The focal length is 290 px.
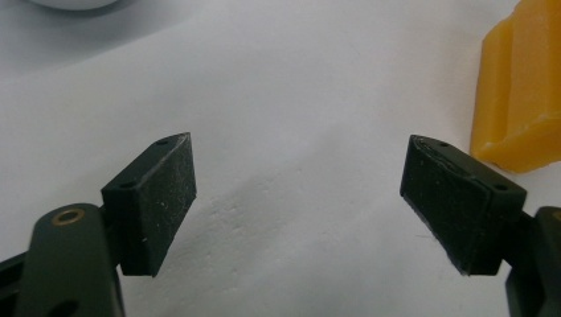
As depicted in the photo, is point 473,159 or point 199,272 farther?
point 199,272

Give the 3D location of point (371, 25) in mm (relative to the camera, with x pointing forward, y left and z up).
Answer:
(198, -63, 92)

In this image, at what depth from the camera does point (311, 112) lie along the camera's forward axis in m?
0.16

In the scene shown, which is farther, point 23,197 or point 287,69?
point 287,69

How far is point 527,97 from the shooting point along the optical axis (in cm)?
13.7

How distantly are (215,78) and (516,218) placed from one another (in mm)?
145

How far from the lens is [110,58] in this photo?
15.9cm

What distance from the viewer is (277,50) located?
0.18m

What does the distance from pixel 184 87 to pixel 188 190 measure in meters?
0.08

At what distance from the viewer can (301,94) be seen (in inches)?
6.50

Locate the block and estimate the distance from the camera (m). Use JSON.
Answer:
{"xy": [520, 99], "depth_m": 0.141}

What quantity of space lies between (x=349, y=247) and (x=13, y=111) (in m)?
0.17

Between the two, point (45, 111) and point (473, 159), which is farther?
point (45, 111)

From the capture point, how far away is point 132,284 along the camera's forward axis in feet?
0.38

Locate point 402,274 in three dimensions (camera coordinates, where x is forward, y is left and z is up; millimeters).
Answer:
(131, -56, -53)

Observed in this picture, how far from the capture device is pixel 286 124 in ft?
0.51

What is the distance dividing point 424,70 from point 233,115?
12.8cm

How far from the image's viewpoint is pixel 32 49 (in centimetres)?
15.4
